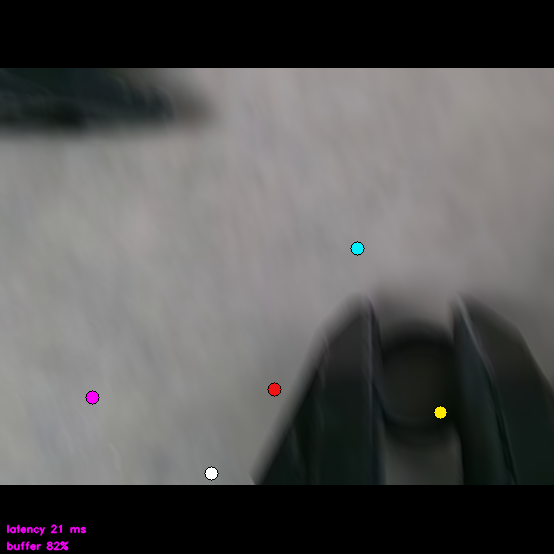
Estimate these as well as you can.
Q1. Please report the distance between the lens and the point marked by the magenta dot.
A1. 11.7cm.

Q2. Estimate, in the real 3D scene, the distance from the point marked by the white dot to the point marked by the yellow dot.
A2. 3.9cm.

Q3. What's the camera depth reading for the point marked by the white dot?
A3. 11.4cm.

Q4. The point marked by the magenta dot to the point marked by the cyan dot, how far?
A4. 5.2cm.

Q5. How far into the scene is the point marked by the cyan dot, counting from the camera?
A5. 11.7cm.

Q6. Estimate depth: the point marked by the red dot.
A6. 11.5cm.

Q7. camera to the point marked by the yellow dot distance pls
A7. 10.8cm.

